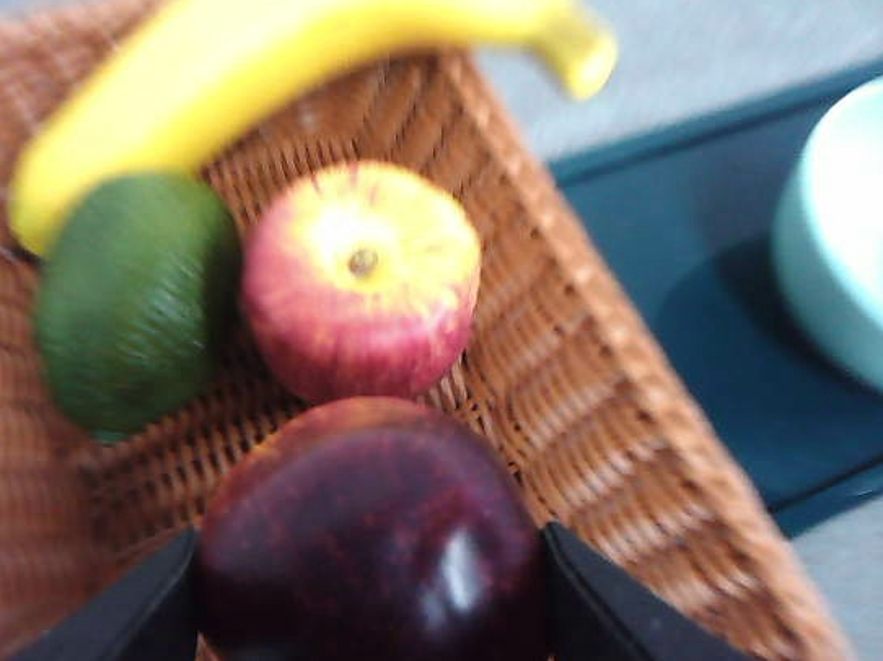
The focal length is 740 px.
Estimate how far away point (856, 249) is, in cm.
29.0
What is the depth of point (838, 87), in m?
0.33
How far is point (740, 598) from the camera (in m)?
0.18
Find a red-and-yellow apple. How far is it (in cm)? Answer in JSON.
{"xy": [360, 280], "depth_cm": 19.7}
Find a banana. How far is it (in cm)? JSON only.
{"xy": [282, 61], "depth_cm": 22.8}
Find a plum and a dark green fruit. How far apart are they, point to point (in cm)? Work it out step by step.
Plum: at (372, 577), depth ≈ 9.6 cm
Dark green fruit: at (136, 305), depth ≈ 20.4 cm
Gap across the image ≈ 7.9 cm
Depth gap = 20.4 - 9.6 = 10.8 cm
Distance = √(gap across the image² + depth gap²) = √(7.9² + 10.8²) = 13.4 cm
